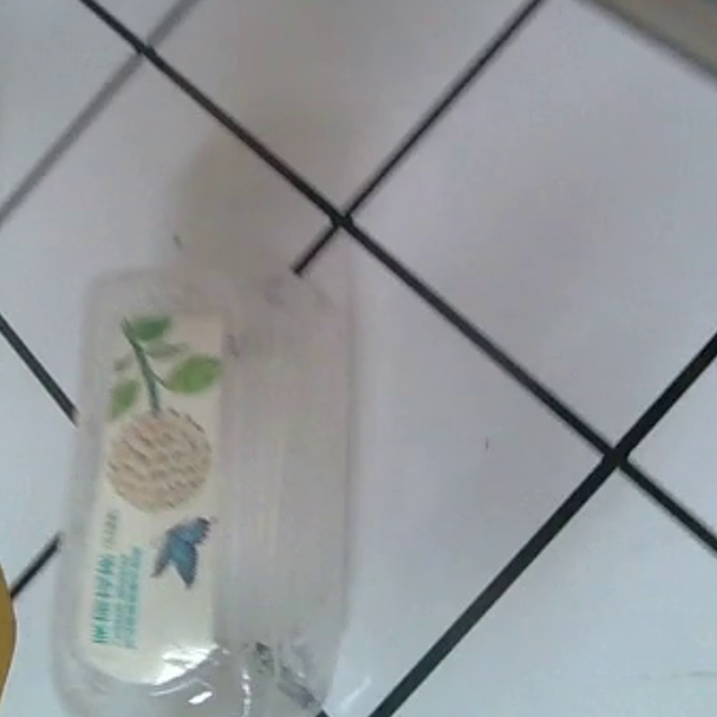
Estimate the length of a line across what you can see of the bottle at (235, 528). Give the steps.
Physical size: about 6.8 cm
Opposite edges: (67, 513), (346, 539)
Apparent size = sqrt((346 - 67)^2 + (539 - 513)^2) = 280 px
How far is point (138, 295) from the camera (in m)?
0.198
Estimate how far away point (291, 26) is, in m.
0.271
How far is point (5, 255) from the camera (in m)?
0.284
